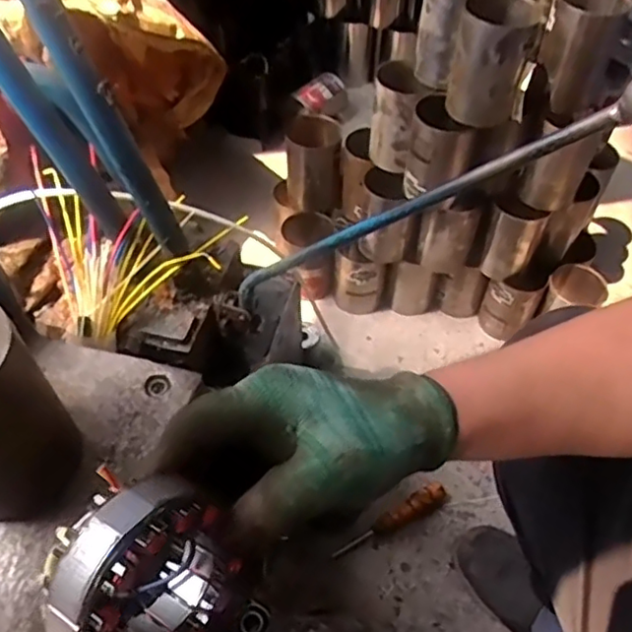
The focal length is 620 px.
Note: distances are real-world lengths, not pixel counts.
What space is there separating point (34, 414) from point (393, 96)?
0.646 metres

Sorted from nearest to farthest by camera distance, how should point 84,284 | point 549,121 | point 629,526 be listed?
point 629,526
point 84,284
point 549,121

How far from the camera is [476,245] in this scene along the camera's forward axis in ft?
3.162

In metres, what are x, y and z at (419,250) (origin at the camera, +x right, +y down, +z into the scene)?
(0.165, -0.103, 0.980)

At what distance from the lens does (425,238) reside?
3.136 feet

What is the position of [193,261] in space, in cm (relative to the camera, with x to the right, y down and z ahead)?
(-12.3, -5.5, 64.6)

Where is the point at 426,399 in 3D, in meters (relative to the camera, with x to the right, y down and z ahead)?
(0.060, 0.045, 0.331)

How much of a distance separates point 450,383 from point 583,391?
8.3 cm

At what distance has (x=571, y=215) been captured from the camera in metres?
0.934

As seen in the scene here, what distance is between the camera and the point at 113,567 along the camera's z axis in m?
0.246

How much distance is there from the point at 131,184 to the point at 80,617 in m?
0.398

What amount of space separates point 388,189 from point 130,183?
457 millimetres

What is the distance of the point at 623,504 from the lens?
47.1 centimetres

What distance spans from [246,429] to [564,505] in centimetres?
31.4

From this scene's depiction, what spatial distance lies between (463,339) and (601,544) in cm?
60.4

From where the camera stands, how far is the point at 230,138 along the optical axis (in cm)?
146.1

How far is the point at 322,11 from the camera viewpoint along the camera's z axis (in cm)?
148.4

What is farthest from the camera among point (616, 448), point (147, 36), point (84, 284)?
point (147, 36)

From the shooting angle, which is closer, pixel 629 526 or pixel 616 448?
pixel 616 448

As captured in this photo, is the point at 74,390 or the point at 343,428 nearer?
the point at 343,428

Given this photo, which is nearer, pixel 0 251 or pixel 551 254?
pixel 0 251

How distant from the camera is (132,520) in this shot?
25.5 centimetres

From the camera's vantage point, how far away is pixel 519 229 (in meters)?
0.899
